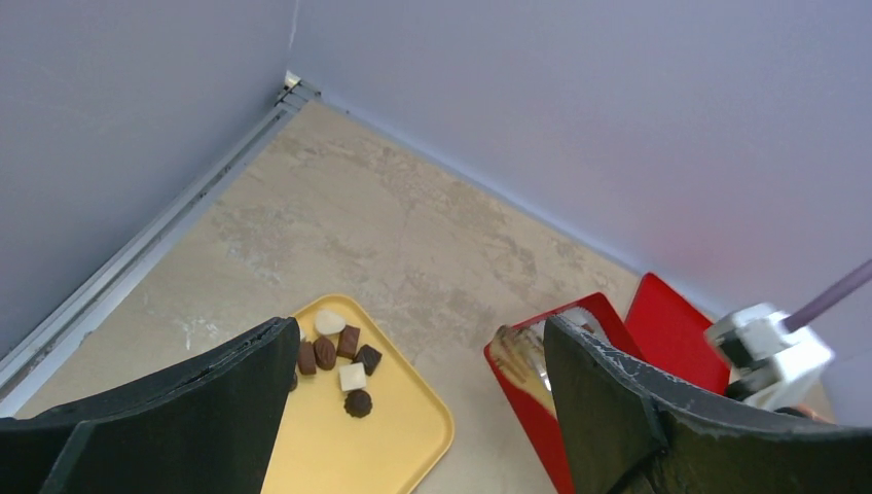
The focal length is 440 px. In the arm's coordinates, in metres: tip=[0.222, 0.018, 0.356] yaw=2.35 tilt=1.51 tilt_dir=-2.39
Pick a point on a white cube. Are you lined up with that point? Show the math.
White cube: at (353, 376)
Spot straight below the gripper: below the picture
Error right in the picture ≈ 0.047 m
Error up in the picture ≈ 0.115 m
Picture right, in the arm's axes = (cos(yaw), sin(yaw)) = (cos(2.35), sin(2.35)) = (-0.703, 0.711)
Picture up, in the arm's axes = (-sin(yaw), cos(yaw)) = (-0.711, -0.703)
Move = error right * picture right + error up * picture up = 0.047 * (-0.703, 0.711) + 0.115 * (-0.711, -0.703) = (-0.115, -0.047) m
Target = tip + move = (0.222, 0.018) + (-0.115, -0.047) = (0.107, -0.029) m
Distance to move = sqrt((-0.115)^2 + (-0.047)^2) = 0.124 m
Lined up (within 0.02 m)? 0.124 >= 0.02, so no
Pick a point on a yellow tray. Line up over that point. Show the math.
Yellow tray: at (343, 455)
Spot straight below the gripper: below the picture
Error right in the picture ≈ 0.052 m
Error up in the picture ≈ 0.040 m
Picture right, in the arm's axes = (cos(yaw), sin(yaw)) = (cos(2.35), sin(2.35)) = (-0.703, 0.711)
Picture up, in the arm's axes = (-sin(yaw), cos(yaw)) = (-0.711, -0.703)
Move = error right * picture right + error up * picture up = 0.052 * (-0.703, 0.711) + 0.040 * (-0.711, -0.703) = (-0.065, 0.009) m
Target = tip + move = (0.222, 0.018) + (-0.065, 0.009) = (0.157, 0.027) m
Distance to move = sqrt((-0.065)^2 + 0.009^2) = 0.066 m
Already lined up (within 0.02 m)? 0.066 >= 0.02, so no
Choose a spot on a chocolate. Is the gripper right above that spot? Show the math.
Chocolate: at (325, 350)
Spot straight below the gripper: below the picture
Error right in the picture ≈ 0.014 m
Error up in the picture ≈ 0.138 m
Picture right, in the arm's axes = (cos(yaw), sin(yaw)) = (cos(2.35), sin(2.35)) = (-0.703, 0.711)
Picture up, in the arm's axes = (-sin(yaw), cos(yaw)) = (-0.711, -0.703)
Move = error right * picture right + error up * picture up = 0.014 * (-0.703, 0.711) + 0.138 * (-0.711, -0.703) = (-0.108, -0.087) m
Target = tip + move = (0.222, 0.018) + (-0.108, -0.087) = (0.114, -0.069) m
Distance to move = sqrt((-0.108)^2 + (-0.087)^2) = 0.139 m
Lined up (within 0.02 m)? 0.139 >= 0.02, so no
